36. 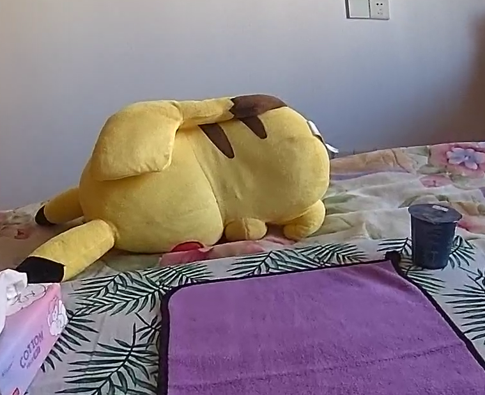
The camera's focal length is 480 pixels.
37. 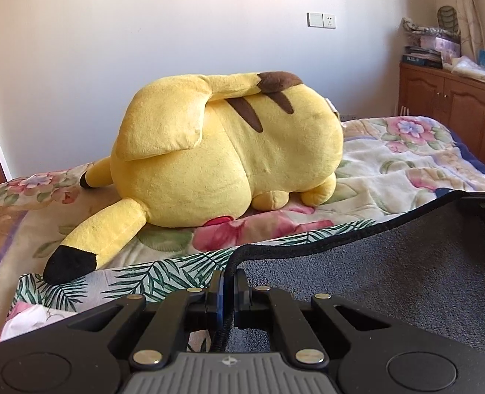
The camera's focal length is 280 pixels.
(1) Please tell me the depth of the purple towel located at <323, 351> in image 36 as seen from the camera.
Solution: 0.404 m
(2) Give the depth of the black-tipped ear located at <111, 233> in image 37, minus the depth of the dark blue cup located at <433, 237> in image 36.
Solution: -0.221 m
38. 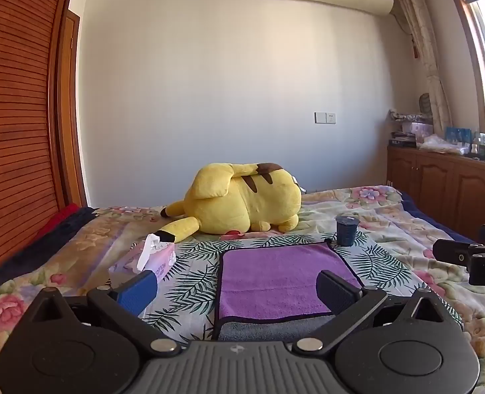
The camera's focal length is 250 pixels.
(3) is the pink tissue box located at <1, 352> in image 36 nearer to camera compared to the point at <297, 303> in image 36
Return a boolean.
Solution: true
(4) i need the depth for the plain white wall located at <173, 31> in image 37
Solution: 1.130 m
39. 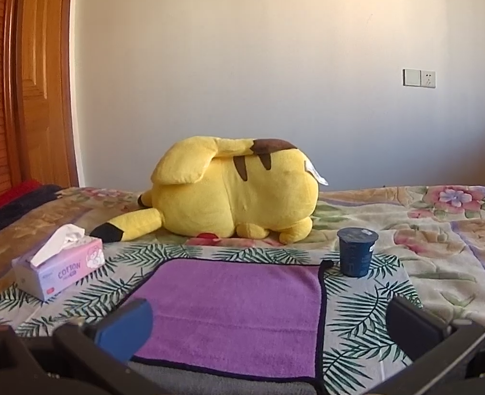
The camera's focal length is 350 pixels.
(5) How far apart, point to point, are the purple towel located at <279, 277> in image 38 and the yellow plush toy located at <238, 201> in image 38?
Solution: 0.336 m
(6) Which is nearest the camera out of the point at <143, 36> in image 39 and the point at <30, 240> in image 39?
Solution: the point at <30, 240> in image 39
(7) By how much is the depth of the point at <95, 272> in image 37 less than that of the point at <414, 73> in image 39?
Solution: 1.223 m
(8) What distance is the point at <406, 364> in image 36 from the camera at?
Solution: 0.375 m
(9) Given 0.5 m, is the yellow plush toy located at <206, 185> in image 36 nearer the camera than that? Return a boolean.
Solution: false
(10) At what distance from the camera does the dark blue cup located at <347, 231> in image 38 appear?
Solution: 0.597 m
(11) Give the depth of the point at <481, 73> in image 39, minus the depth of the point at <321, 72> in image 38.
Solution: -0.229 m
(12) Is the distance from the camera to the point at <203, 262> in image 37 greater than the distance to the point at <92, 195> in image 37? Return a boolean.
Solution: false
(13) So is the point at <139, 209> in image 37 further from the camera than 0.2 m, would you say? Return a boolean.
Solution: true
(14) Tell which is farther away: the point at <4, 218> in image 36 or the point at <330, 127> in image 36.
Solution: the point at <330, 127> in image 36
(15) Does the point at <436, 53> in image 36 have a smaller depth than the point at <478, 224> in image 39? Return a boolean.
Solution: false
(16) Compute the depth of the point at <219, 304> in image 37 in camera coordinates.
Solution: 0.100 m
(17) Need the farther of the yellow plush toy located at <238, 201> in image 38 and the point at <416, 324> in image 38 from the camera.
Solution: the yellow plush toy located at <238, 201> in image 38
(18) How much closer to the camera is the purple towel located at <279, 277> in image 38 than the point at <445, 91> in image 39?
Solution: 1.025 m
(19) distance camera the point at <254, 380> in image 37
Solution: 0.051 m
